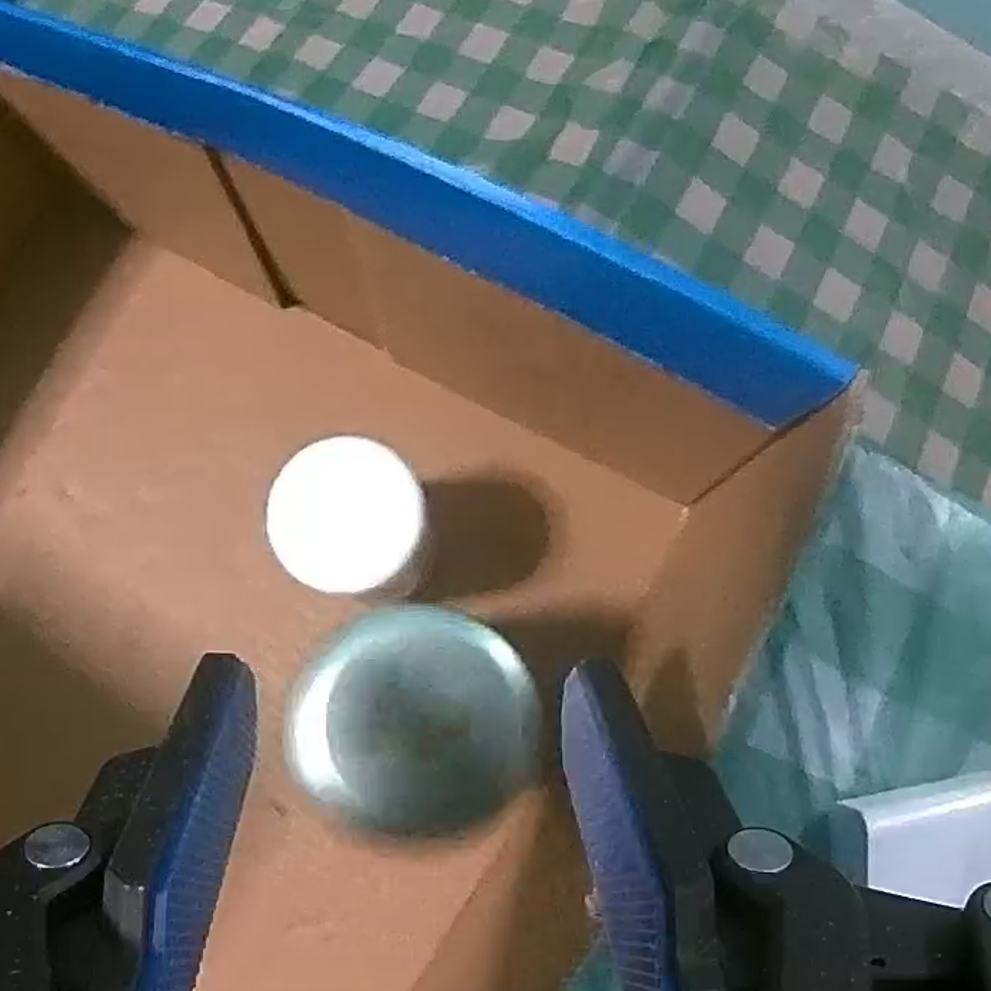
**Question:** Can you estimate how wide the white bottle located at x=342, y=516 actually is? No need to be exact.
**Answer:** 32 mm, roughly.

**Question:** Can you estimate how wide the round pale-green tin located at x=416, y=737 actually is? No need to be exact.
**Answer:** 47 mm, roughly.

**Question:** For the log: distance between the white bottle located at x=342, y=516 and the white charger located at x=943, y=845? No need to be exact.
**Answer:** About 167 mm, straight-line.

